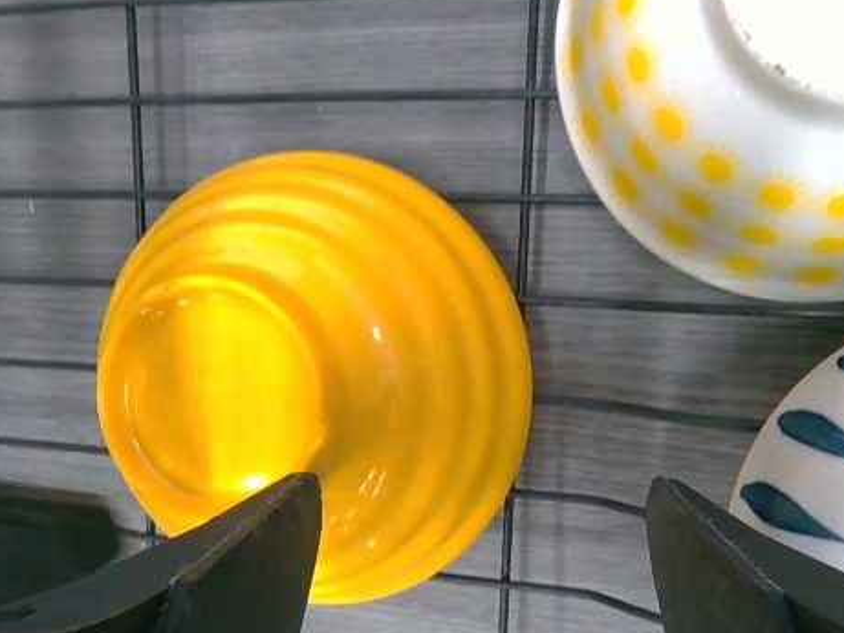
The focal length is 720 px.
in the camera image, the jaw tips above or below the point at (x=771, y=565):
Above.
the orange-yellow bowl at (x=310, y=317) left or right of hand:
Left.
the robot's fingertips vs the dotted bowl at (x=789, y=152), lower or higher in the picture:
Lower.
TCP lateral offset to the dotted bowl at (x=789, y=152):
Right: 0.056 m.
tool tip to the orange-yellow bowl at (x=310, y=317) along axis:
0.032 m.
